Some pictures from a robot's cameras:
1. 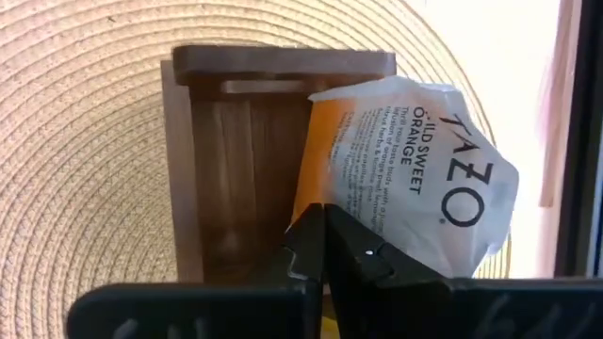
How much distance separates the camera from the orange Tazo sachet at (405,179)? Looks like 95 mm.
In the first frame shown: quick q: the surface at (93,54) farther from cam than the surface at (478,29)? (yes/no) no
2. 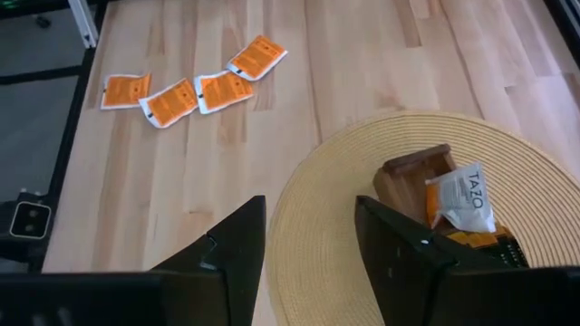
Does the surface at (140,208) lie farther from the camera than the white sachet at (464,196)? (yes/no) yes
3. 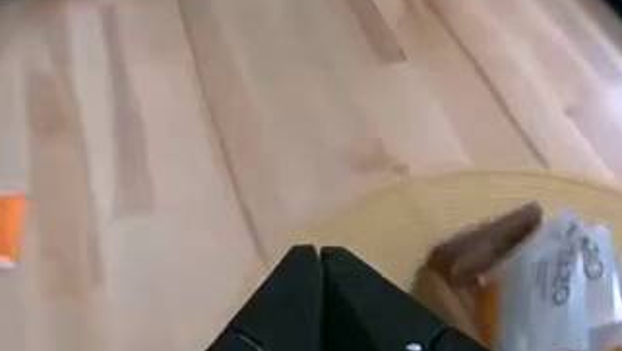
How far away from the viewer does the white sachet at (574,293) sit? Around 314 mm.
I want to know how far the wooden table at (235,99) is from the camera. Depth: 492 mm.
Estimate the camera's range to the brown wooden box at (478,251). The brown wooden box at (478,251) sits about 346 mm away.
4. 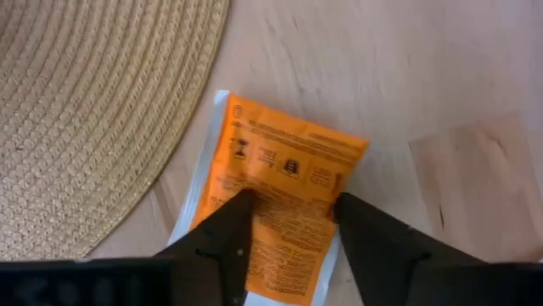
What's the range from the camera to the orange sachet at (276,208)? It's about 103 mm away.
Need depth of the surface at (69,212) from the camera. The depth is 111 mm.
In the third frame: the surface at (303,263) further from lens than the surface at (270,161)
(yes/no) no
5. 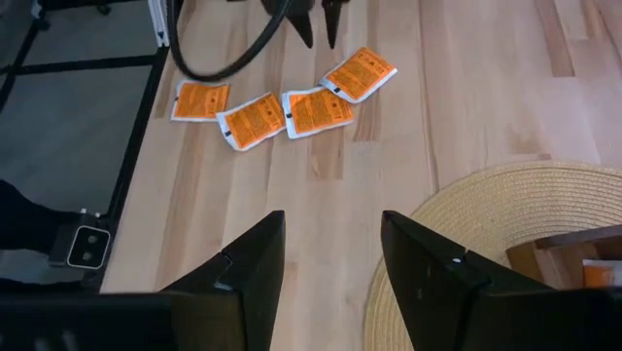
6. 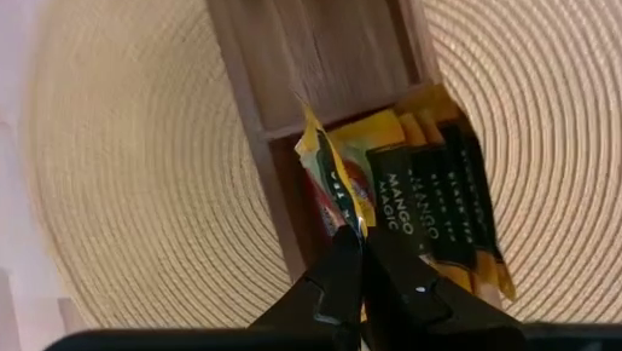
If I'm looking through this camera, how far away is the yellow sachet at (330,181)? 116 mm or so.
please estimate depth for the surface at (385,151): 131 mm.
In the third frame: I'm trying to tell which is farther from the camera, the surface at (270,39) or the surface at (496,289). My answer is the surface at (270,39).
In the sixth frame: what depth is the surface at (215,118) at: The camera is 210 mm from the surface at (215,118).
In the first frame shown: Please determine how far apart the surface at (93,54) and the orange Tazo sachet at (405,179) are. I'd say 135 mm.
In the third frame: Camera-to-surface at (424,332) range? Roughly 74 mm.
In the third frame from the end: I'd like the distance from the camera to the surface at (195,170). 108 mm.
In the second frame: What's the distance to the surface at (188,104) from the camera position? The camera is 440 mm from the surface at (188,104).
